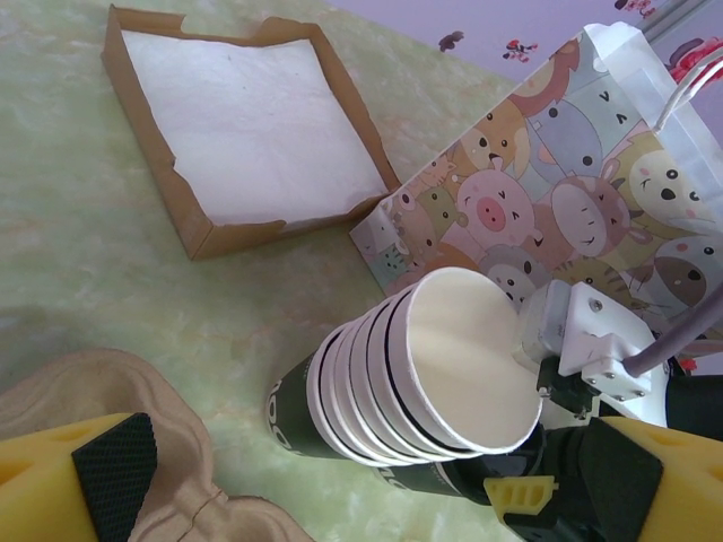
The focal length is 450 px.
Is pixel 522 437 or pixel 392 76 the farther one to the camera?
pixel 392 76

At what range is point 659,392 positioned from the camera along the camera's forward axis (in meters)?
0.208

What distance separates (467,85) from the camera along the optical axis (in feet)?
2.355

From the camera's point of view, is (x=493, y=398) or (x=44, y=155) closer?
(x=493, y=398)

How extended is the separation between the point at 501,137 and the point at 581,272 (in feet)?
0.340

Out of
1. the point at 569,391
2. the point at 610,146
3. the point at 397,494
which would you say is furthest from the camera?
the point at 397,494

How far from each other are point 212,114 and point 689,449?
398 millimetres

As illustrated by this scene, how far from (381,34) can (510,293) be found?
0.477 m

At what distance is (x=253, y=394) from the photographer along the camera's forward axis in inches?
13.33

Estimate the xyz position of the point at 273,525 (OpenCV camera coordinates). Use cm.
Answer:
(-4.7, 13.8, 23.8)

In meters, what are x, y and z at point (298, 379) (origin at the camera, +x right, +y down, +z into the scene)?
(-0.040, 0.070, 0.282)

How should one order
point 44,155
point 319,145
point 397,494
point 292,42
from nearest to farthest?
point 44,155
point 397,494
point 319,145
point 292,42

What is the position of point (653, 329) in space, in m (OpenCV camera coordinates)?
(0.185, 0.037, 0.279)

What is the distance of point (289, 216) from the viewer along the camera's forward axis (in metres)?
0.387

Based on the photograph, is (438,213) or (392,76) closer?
(438,213)

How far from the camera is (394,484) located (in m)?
0.368

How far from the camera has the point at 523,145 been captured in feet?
0.927

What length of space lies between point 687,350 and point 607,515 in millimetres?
253

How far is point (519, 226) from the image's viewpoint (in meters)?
0.306

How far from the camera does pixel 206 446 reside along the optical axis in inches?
9.21

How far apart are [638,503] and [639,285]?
24.1 centimetres

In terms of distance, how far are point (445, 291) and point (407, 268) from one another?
173 mm

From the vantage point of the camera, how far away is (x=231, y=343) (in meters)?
0.344
